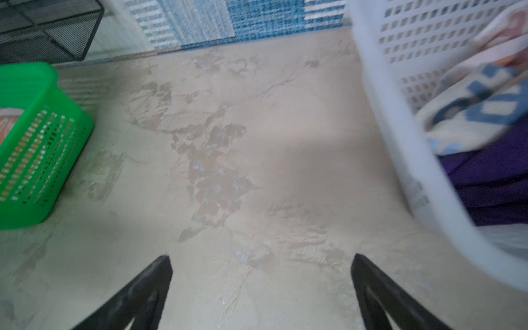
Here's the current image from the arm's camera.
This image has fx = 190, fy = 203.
Prompt: Which lateral direction in the image, right or left, should the white basket at column 411, row 37 be shifted to align with the gripper?
Response: left

Prompt: To bring the cream-and-blue towel at column 466, row 117 into line with the stationary gripper, toward which side of the picture should it be moved?
Response: left

Prompt: To be placed on the cream-and-blue towel at column 466, row 117, does the white basket at column 411, row 37 have to go down or up in the frame?
Response: down

Prompt: If the gripper were moved 0.45 metres forward, would its fingertips pass beyond the white basket at column 411, row 37?
Response: yes

